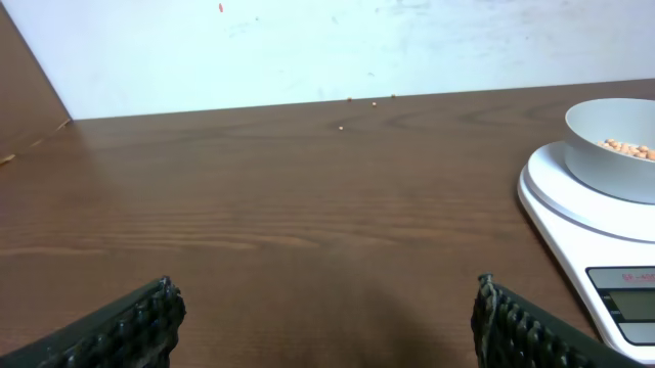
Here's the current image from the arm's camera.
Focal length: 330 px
The approach depth from the fingertips to the bowl located at <604, 119> is about 24.9 centimetres.
Measured left/right from the fingertips, the bowl located at <604, 119> sits 27.0 centimetres right.
Seen from the wrist camera, the scale located at <597, 226> is offset from the fingertips by 21.3 centimetres right.
